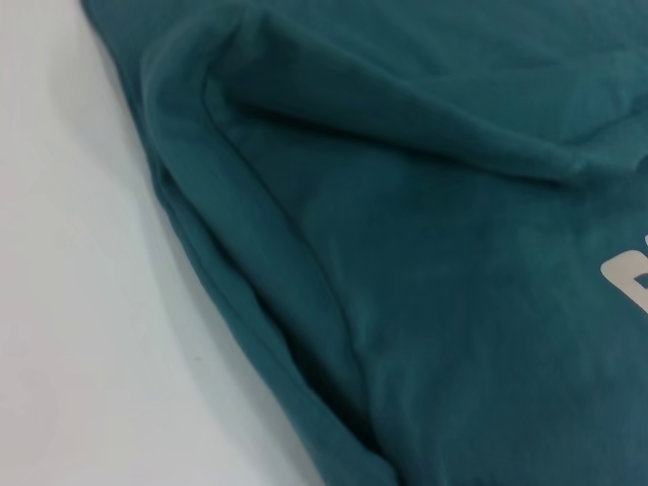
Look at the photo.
Find the distance between pixel (x=110, y=173) and the camera. Reply in plain English.
From the lens, pixel (x=110, y=173) is about 0.225 m away.
Judging by depth only, is pixel (x=52, y=413) nearer to the viewer than pixel (x=307, y=211)?
Yes.
How far back from the lens is pixel (x=587, y=223)? Reply in plain English.
In camera coordinates, pixel (x=587, y=223) has a depth of 0.286 m.
Next, the distance between pixel (x=440, y=205) and pixel (x=566, y=60). Reply in plain English.
The segment joining pixel (x=440, y=205) and pixel (x=566, y=60) has a length of 0.149 m.
How long would a straight line from pixel (x=307, y=211) to pixel (x=587, y=223) be? Reply in plain English.
The estimated distance from pixel (x=587, y=223) to pixel (x=307, y=211) is 0.136 m.
How much is the distance from pixel (x=52, y=413) to pixel (x=110, y=173)? Reply in plain English.
The estimated distance from pixel (x=110, y=173) to pixel (x=52, y=413) is 0.088 m.
Work out which of pixel (x=440, y=205) and pixel (x=566, y=60) is closer to the camera. Reply in plain English.
Between pixel (x=566, y=60) and pixel (x=440, y=205), the nearer to the camera turns out to be pixel (x=440, y=205).
